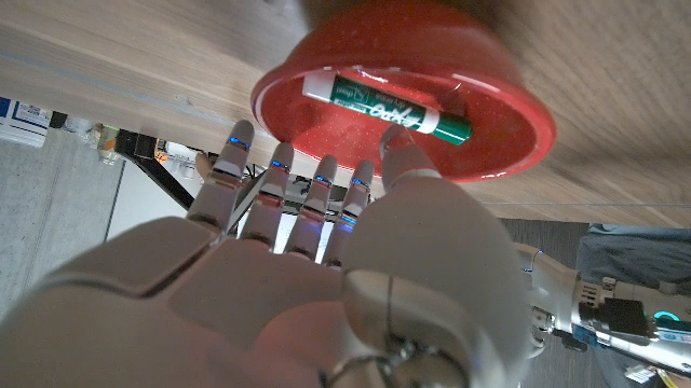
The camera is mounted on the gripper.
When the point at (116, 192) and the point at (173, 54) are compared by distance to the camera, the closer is the point at (173, 54).
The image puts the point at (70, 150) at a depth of 121 cm.
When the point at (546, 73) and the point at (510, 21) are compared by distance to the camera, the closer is the point at (510, 21).
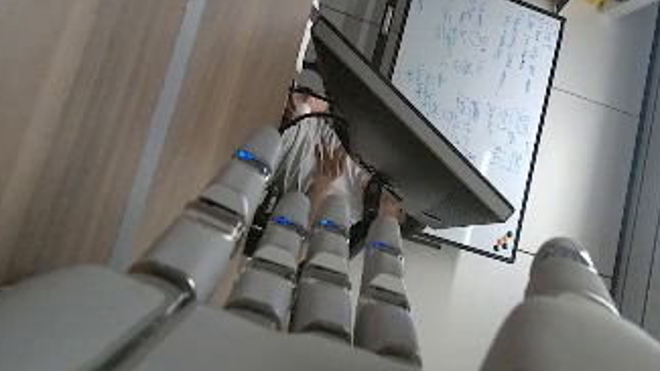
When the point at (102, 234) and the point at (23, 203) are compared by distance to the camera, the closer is the point at (23, 203).
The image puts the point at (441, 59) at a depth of 213 cm.
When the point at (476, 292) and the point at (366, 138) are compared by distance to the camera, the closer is the point at (366, 138).
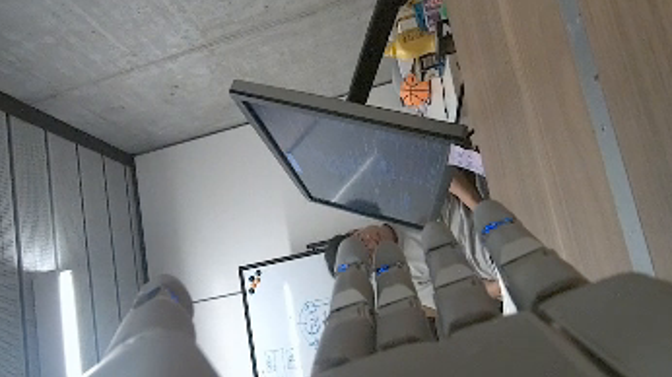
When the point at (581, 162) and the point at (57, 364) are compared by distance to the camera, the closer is the point at (581, 162).
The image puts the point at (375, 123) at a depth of 66 cm.
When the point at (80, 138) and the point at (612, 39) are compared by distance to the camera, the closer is the point at (612, 39).
